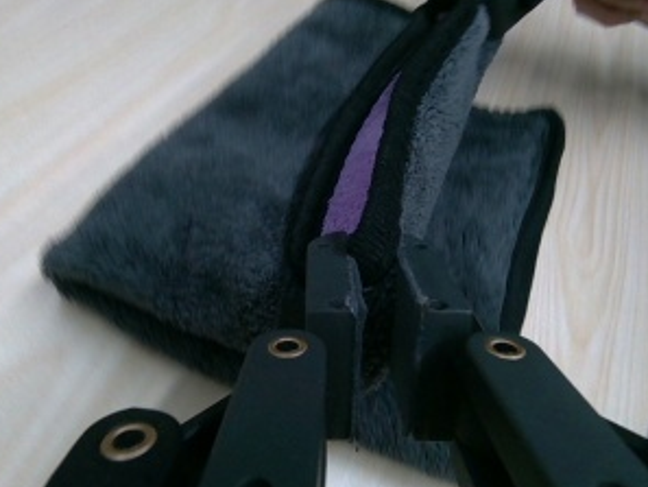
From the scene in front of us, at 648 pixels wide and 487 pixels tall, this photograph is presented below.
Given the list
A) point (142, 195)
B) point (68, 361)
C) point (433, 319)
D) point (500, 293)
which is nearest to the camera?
point (433, 319)

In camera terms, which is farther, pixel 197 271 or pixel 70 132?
pixel 70 132

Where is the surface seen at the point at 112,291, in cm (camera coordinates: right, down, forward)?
(-6.5, 1.5, 14.6)

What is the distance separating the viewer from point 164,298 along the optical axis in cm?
14.7

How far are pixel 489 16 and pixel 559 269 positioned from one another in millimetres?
113

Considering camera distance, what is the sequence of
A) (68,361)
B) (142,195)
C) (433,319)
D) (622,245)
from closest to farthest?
(433,319) → (68,361) → (142,195) → (622,245)

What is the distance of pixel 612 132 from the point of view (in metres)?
0.289

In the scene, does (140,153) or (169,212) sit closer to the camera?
(169,212)

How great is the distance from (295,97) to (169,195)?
0.090 meters

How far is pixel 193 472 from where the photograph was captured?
61 millimetres

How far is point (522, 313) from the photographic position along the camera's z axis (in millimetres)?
191

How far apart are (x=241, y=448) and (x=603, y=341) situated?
19.1 cm

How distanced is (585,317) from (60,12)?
0.931ft

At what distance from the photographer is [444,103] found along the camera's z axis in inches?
5.95

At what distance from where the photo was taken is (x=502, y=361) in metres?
0.067

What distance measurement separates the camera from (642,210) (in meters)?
0.252

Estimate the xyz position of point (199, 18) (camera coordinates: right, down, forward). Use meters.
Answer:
(-0.067, -0.122, 0.255)

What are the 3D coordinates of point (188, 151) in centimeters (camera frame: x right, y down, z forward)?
(-5.3, -3.6, 18.4)

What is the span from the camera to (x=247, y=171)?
0.185 meters

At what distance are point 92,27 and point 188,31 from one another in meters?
0.046

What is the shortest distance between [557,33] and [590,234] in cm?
19.5

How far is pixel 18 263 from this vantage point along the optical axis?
15.7 cm

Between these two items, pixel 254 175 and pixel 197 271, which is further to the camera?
pixel 254 175
